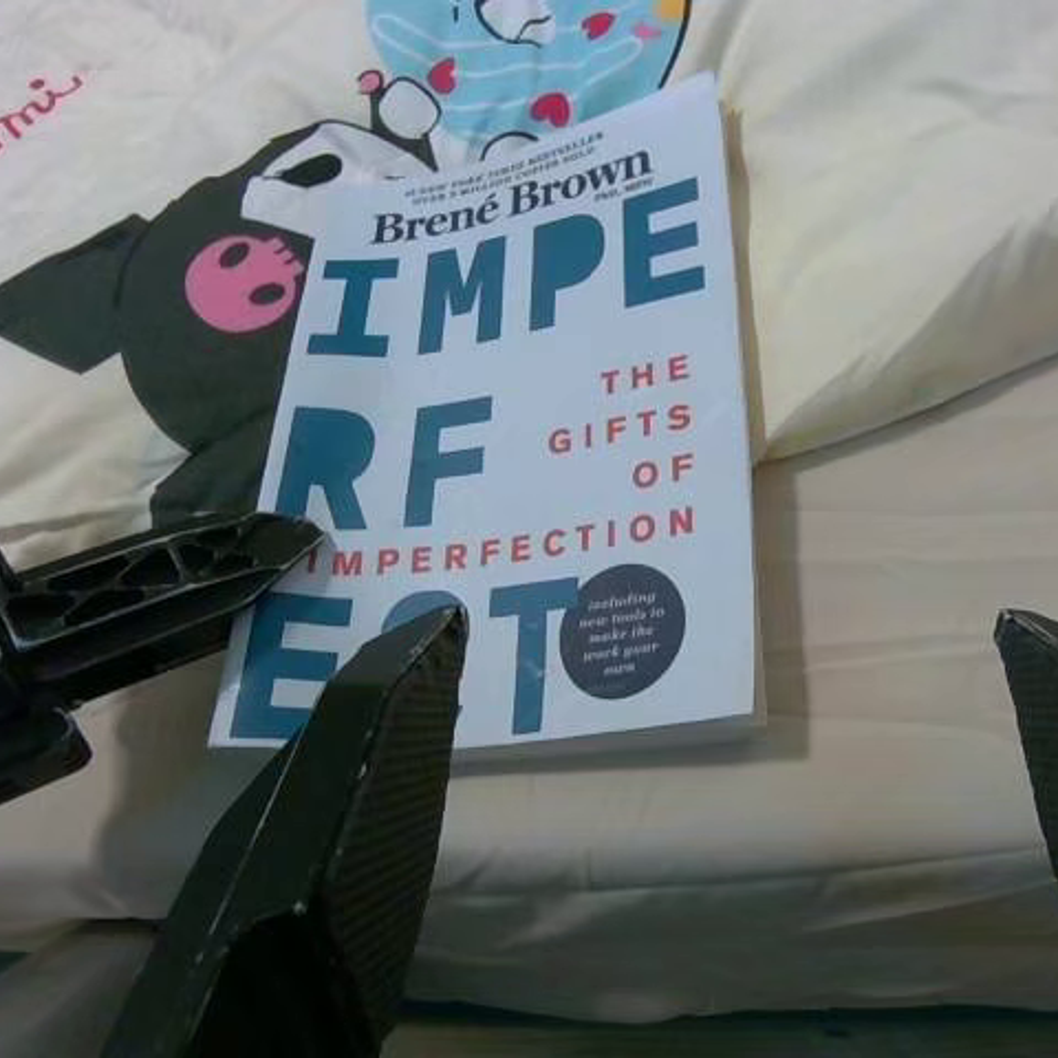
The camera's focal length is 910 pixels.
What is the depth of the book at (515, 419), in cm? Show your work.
Actual size: about 13.9 cm
Endpoints: (273, 432), (744, 407)
Size in the image = sqrt((744 - 273)^2 + (432 - 407)^2) = 472 px
Depth = focal length * actual size / size in the image = 910 * 13.9 / 472 = 26.8 cm
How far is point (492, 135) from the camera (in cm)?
30.0
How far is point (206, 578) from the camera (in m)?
0.23
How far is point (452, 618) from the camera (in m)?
0.10
